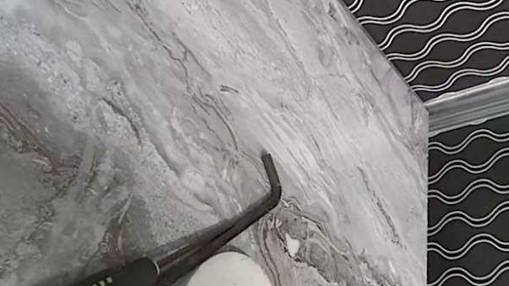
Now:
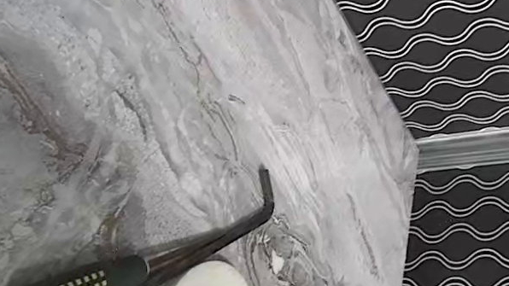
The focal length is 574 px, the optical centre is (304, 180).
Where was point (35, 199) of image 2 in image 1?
[35, 216]
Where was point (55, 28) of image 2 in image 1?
[32, 46]
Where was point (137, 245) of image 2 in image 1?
[144, 247]
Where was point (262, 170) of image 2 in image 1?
[265, 155]
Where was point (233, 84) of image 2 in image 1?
[223, 75]
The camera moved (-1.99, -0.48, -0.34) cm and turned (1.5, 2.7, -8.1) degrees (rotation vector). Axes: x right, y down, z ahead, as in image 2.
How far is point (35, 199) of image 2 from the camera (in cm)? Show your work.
Match in image 1: (35, 216)
Lens distortion: small
With the camera's turn undone = (35, 216) rotated by (-1.5, -2.7, 8.1) degrees = (-3, 191)
Parallax in x = -3 - 35 = -38 px
Pixels from centre = -3 - 304 = -307 px
Depth = (focal length × move right - pixels from centre × move ahead) / parallax = (574 × (-1.99) - (-307) × (-0.34)) / (-38) = (-1142.26 - 104.38) / (-38) = -1246.64 / (-38) = 32.8 cm
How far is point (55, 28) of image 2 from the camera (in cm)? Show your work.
Match in image 1: (32, 46)
Lens distortion: small, but non-square pixels can throw off triangulation
Depth ≈ 34.9 cm
